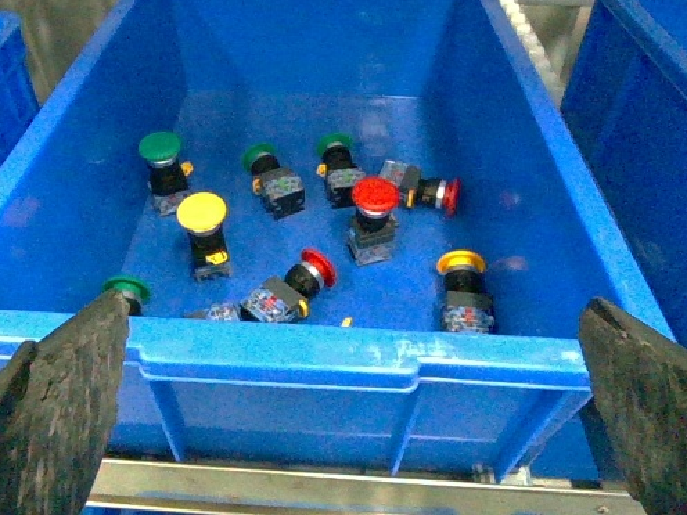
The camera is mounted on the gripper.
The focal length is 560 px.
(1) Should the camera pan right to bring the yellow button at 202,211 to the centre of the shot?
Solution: no
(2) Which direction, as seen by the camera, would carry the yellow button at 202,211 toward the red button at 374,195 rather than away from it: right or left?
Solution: right
